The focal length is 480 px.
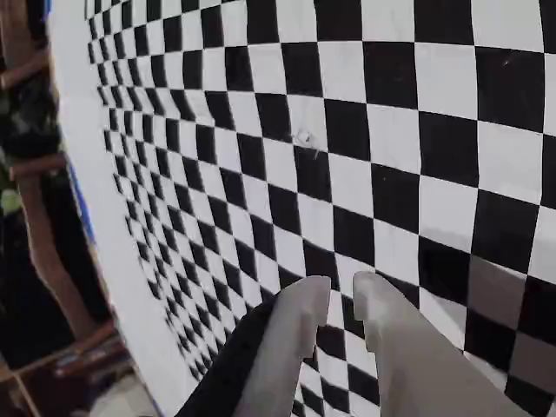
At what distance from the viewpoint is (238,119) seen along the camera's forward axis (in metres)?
0.214

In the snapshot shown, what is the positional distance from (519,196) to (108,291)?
0.696 metres

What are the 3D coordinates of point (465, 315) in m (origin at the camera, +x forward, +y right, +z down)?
(0.151, 0.052, 0.037)

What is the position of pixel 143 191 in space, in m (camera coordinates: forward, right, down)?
(0.356, -0.133, -0.011)

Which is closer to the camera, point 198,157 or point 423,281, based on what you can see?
point 423,281

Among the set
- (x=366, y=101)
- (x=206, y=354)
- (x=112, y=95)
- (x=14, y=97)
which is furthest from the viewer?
(x=14, y=97)

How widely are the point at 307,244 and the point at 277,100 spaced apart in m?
0.063

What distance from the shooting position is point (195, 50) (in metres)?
0.222

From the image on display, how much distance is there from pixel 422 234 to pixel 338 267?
0.051m

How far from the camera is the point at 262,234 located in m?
0.234

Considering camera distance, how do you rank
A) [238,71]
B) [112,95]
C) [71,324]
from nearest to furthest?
[238,71], [112,95], [71,324]

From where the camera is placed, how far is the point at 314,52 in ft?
0.531

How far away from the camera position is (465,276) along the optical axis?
146mm

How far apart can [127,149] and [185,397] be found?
33.7 centimetres

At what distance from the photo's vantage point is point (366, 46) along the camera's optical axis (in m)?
0.143

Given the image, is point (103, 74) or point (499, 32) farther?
point (103, 74)

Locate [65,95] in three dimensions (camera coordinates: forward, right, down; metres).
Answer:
(0.502, -0.306, -0.137)

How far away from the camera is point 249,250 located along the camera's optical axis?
25.1 centimetres

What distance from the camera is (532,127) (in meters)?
0.111

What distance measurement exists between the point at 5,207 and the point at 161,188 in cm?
87.7

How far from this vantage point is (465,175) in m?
0.133

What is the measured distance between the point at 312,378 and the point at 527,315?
0.151m

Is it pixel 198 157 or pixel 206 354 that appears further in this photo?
pixel 206 354
